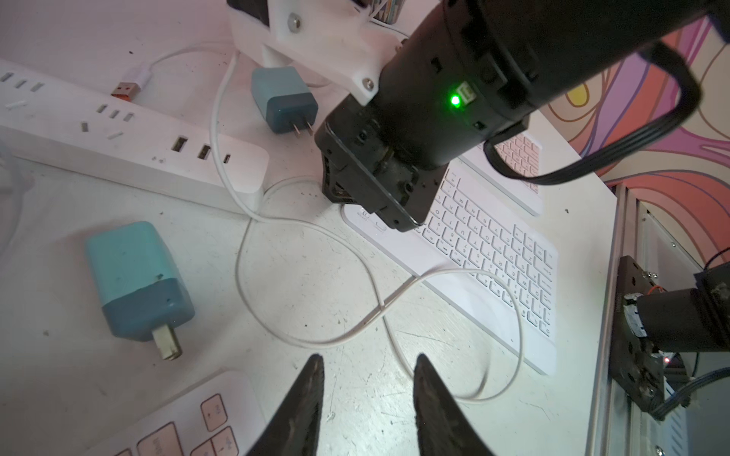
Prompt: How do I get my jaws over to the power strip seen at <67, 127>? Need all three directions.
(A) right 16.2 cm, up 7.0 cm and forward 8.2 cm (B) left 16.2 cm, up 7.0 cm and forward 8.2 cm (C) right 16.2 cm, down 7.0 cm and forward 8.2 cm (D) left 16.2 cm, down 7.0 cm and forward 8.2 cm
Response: B

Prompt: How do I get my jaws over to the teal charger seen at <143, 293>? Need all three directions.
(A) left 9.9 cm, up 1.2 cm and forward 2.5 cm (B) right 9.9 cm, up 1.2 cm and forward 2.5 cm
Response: A

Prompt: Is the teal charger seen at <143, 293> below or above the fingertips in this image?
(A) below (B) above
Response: B

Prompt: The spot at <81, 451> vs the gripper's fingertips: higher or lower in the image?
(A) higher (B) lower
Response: B

